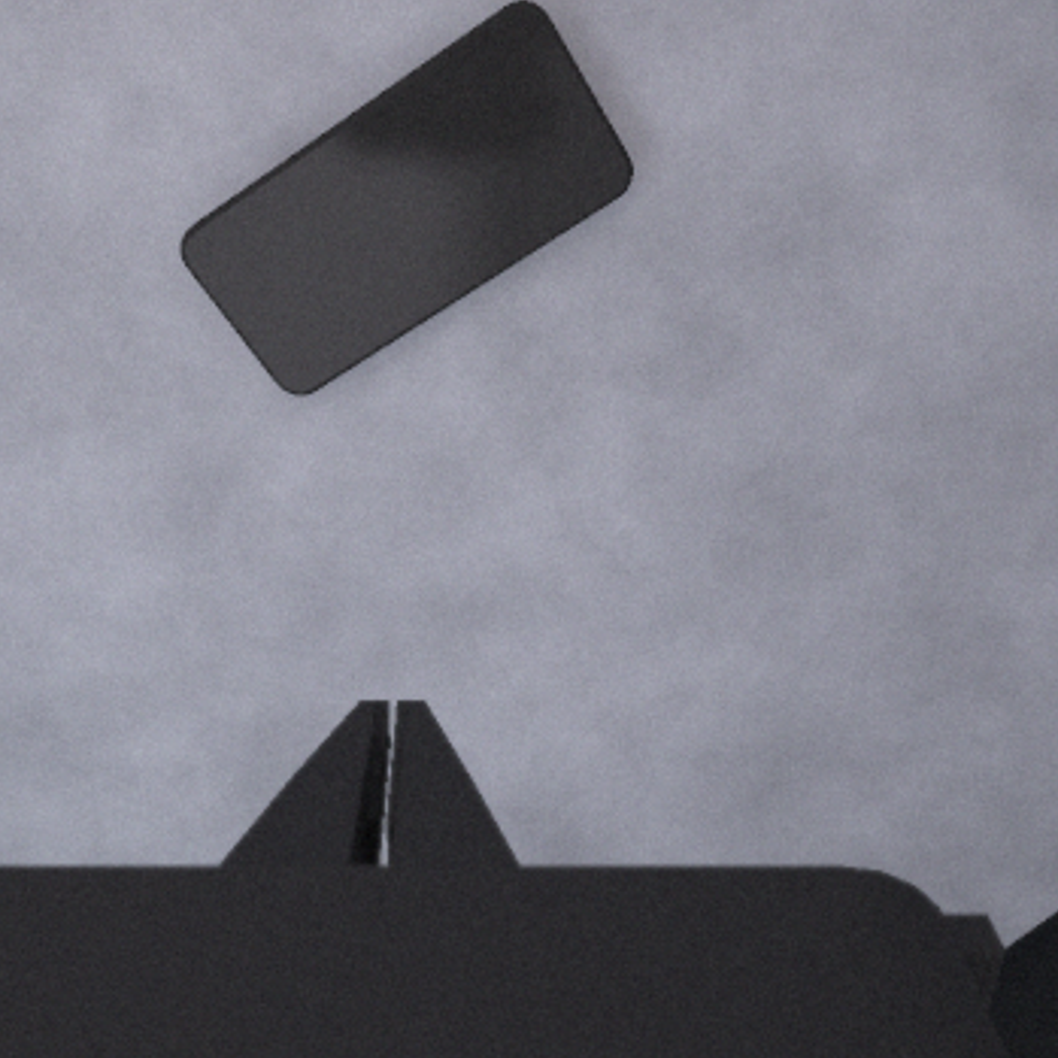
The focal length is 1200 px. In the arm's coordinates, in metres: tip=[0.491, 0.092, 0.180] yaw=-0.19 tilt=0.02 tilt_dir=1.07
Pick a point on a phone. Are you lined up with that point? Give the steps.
Phone: at (410, 201)
Going straight down, the gripper lands at: (432, 256)
Gap right in the image ≈ -0.007 m
Gap up in the image ≈ 0.018 m
Image right, in the arm's axes = (cos(yaw), sin(yaw)) = (cos(-0.19), sin(-0.19)) = (0.982, -0.189)
Image up, in the arm's axes = (-sin(yaw), cos(yaw)) = (0.189, 0.982)
Move = gap right × image right + gap up × image up = -0.007 × (0.982, -0.189) + 0.018 × (0.189, 0.982) = (-0.003, 0.019) m
Goal = tip + move = (0.491, 0.092) + (-0.003, 0.019) = (0.488, 0.111) m
Distance to move = √((-0.003)² + 0.019²) = 0.019 m
Lined up (within 0.02 m)? 0.019 < 0.02, so yes
